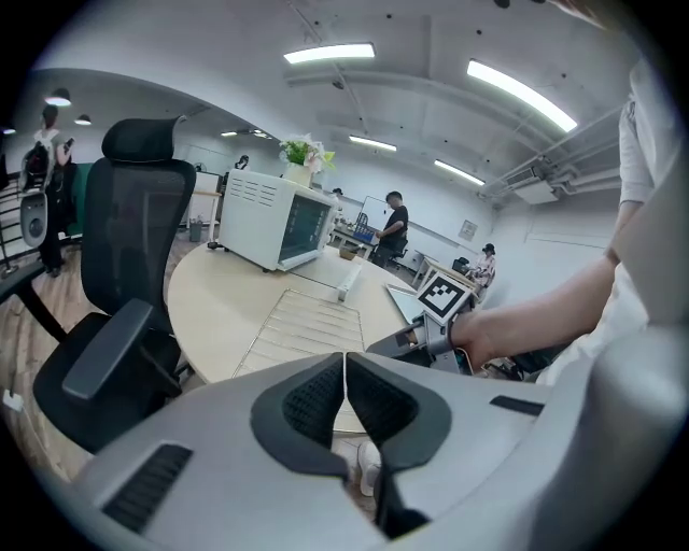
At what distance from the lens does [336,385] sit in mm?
93

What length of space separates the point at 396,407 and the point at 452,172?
5.500 m

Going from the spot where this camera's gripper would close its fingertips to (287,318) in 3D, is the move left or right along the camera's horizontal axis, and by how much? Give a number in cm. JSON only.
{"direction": "left", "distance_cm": 13.2}

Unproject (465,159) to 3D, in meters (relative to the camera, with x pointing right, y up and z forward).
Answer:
(2.981, 2.858, 2.933)

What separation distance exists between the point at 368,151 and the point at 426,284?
19.381ft

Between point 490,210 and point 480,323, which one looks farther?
point 490,210

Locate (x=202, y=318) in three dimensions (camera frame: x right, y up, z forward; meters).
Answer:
(-0.261, -0.079, 0.237)

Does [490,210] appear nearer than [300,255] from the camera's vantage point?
No

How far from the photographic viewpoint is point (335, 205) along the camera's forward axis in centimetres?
69.3

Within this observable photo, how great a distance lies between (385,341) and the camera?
0.267 meters

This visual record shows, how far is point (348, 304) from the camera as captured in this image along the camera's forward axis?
483 mm

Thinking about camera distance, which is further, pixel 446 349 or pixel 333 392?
pixel 446 349

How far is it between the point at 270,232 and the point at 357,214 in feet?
16.746

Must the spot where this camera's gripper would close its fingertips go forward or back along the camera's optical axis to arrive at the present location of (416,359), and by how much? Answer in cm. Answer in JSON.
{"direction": "forward", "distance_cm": 13.5}

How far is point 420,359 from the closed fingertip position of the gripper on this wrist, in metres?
0.201

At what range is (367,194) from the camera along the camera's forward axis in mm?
4862

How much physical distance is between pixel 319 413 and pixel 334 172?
6.107 meters

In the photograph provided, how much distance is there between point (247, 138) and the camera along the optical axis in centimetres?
342.8

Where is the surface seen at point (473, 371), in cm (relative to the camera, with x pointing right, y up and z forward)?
(17.3, -13.0, 16.5)

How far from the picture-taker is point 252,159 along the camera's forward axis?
3.745 metres

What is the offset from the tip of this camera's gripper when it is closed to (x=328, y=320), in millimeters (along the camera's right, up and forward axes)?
(-46, -56, 274)

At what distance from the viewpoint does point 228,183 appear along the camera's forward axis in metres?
0.402

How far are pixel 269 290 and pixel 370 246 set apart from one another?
165.7 centimetres

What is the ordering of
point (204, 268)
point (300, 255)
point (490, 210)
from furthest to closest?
1. point (490, 210)
2. point (300, 255)
3. point (204, 268)

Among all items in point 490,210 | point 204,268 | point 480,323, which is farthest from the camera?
point 490,210

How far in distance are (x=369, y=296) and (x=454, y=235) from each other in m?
5.160

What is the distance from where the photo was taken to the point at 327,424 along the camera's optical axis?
0.080 m
